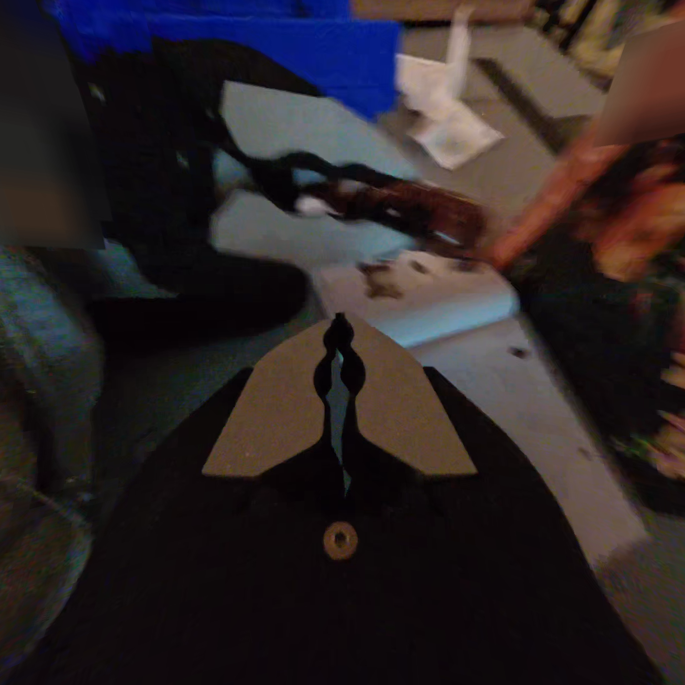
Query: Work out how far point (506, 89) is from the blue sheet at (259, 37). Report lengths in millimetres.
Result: 410
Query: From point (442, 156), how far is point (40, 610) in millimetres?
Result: 512
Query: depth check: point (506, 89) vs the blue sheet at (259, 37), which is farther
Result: point (506, 89)
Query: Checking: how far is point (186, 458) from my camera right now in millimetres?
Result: 67
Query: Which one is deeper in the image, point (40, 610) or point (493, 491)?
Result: point (40, 610)
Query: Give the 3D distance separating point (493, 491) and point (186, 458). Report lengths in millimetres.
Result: 68
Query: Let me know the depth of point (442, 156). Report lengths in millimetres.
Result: 364
